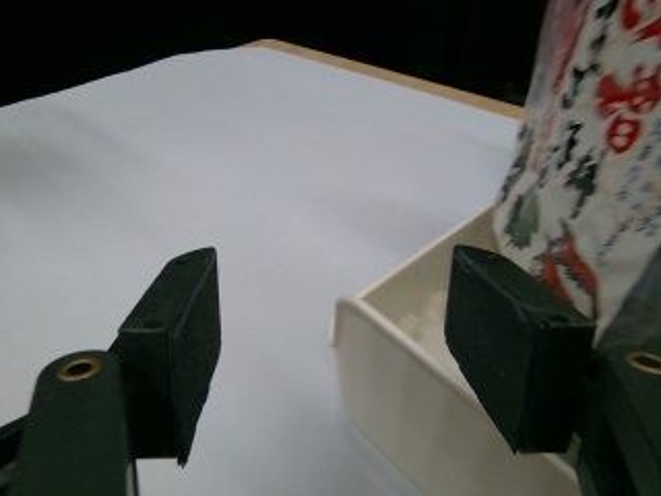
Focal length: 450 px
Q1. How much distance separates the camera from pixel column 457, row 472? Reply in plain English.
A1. The z-distance from the camera to pixel column 457, row 472 is 150 mm.

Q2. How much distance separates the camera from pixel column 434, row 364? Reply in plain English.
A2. The z-distance from the camera to pixel column 434, row 364 is 130 mm.

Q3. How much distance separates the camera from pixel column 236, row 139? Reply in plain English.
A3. The z-distance from the camera to pixel column 236, row 139 is 429 mm.

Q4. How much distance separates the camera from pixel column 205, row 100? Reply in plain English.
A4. The z-distance from the camera to pixel column 205, row 100 is 502 mm.

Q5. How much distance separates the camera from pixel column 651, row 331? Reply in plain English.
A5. The z-distance from the camera to pixel column 651, row 331 is 103 mm.

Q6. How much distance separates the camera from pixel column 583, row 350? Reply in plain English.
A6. The z-distance from the camera to pixel column 583, row 350 is 72 mm.

